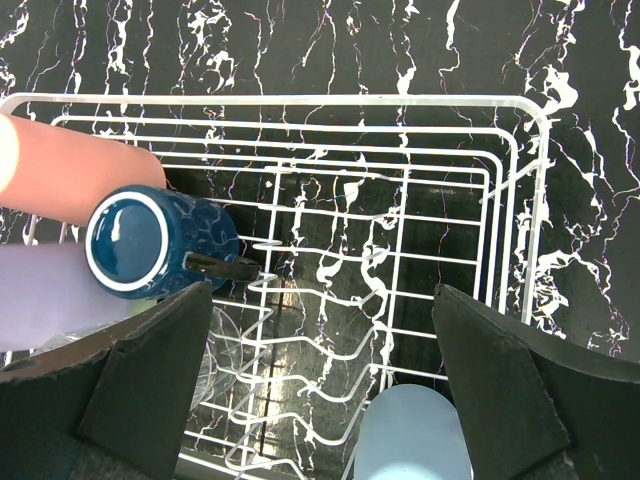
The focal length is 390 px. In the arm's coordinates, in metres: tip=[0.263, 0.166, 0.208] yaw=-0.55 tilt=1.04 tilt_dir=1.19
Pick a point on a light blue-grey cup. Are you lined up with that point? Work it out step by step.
Light blue-grey cup: at (415, 435)
Spot straight below the gripper: (384, 299)
Error right in the picture ≈ 0.029 m
Error up in the picture ≈ -0.078 m
Picture right, in the arm's axes = (cos(yaw), sin(yaw)) = (cos(-0.55), sin(-0.55)) = (0.853, -0.523)
Picture up, in the arm's axes = (-sin(yaw), cos(yaw)) = (0.523, 0.853)
Move = error right × picture right + error up × picture up = 0.029 × (0.853, -0.523) + (-0.078) × (0.523, 0.853) = (-0.016, -0.082) m
New position = tip + move = (0.263, 0.166) + (-0.016, -0.082) = (0.247, 0.084) m
Distance to move = √((-0.016)² + (-0.082)²) = 0.084 m
Lined up (within 0.02 m)? 0.084 ≥ 0.02, so no
